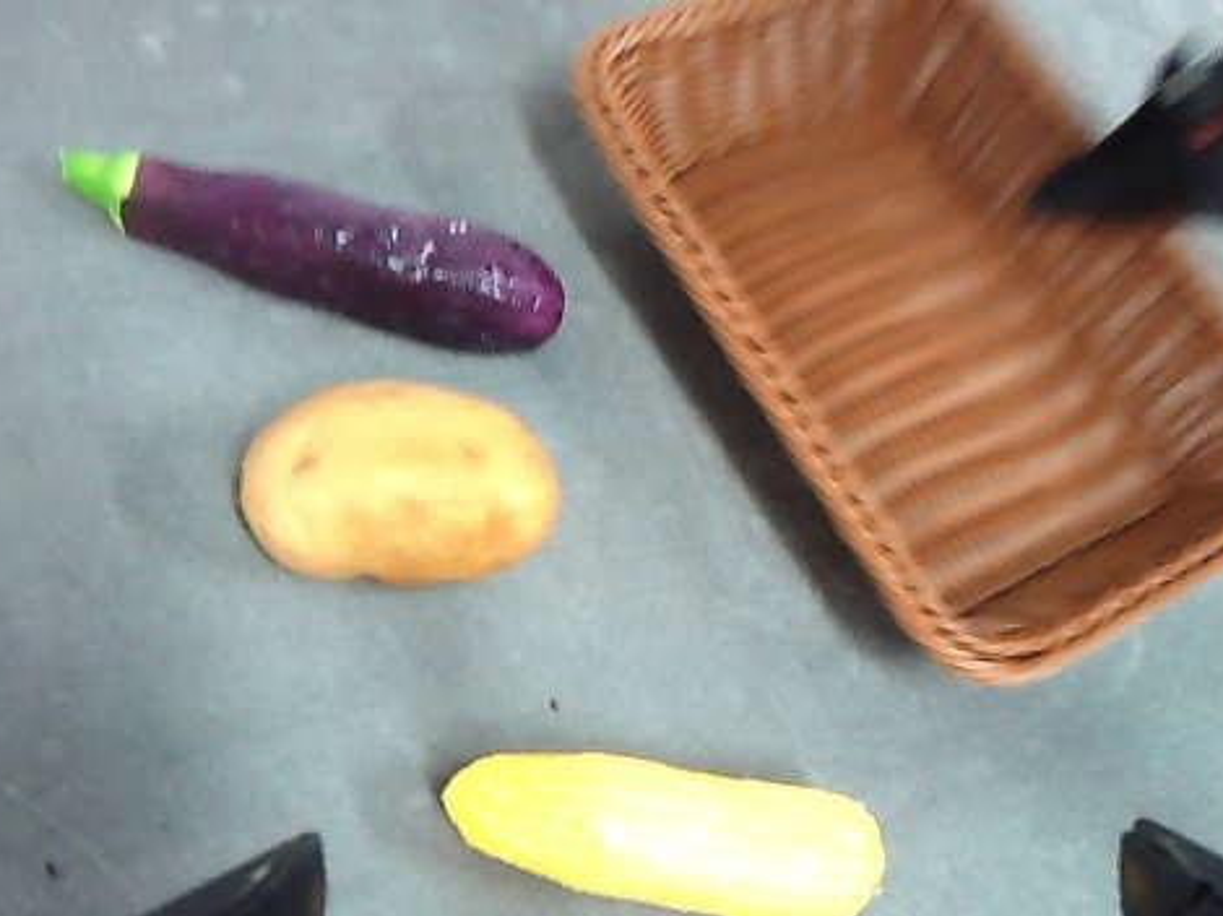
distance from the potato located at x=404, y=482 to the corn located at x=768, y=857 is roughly 15.3 cm
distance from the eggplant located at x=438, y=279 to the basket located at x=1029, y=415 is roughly 25.8 cm
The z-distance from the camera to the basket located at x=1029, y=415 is 52.0 cm.
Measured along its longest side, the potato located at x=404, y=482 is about 9.3 cm.
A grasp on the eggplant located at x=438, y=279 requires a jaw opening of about 3.8 cm.
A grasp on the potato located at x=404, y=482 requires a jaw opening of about 6.2 cm.
